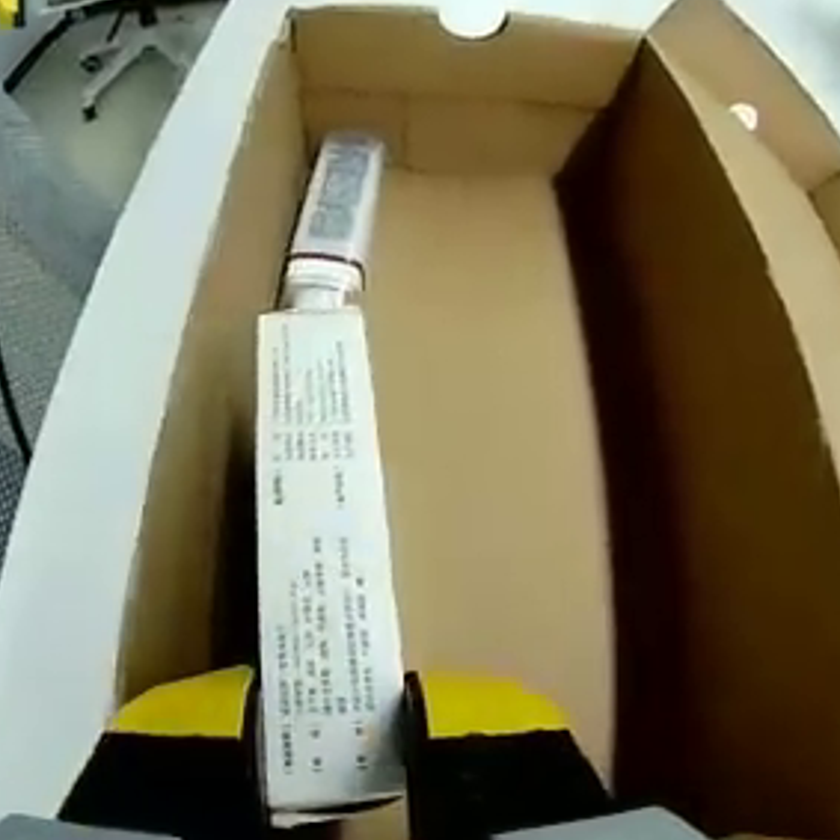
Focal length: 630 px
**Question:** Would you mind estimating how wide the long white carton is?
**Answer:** roughly 2.7 cm

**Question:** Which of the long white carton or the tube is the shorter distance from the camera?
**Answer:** Pretty sure it's the long white carton.

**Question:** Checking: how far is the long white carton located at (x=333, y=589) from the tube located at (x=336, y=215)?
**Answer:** About 15.6 cm, straight-line.

